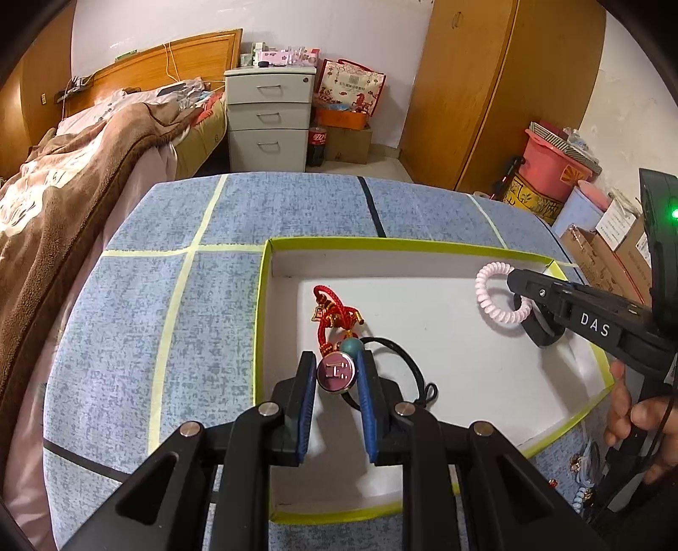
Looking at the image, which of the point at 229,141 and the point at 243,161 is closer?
the point at 229,141

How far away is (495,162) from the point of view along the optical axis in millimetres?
806

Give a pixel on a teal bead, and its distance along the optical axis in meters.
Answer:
(351, 346), 0.123 meters

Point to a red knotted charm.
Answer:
(334, 313)

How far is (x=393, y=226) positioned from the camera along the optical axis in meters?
0.229

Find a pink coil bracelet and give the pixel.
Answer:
[495, 296]

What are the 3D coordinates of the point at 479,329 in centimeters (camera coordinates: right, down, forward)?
(10.5, 2.8, 16.9)

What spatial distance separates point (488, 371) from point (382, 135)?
1.709 metres

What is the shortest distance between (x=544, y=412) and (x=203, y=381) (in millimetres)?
229

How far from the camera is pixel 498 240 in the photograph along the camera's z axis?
25.1 cm

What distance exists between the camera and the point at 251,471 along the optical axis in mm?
48

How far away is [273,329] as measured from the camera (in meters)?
0.146

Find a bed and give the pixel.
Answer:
(84, 169)

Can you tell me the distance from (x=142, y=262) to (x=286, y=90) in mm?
1068

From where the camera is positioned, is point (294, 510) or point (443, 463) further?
point (294, 510)

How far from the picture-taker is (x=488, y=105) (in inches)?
25.04

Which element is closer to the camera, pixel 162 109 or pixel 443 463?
pixel 443 463

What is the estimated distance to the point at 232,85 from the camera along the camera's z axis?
30.51 inches

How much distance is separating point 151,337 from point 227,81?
1.148 metres

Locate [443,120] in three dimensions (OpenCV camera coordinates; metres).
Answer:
(0.497, -0.785, 0.928)

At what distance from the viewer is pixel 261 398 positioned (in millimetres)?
100

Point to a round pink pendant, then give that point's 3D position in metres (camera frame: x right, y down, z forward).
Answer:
[337,373], at (0.001, 0.037, 0.115)
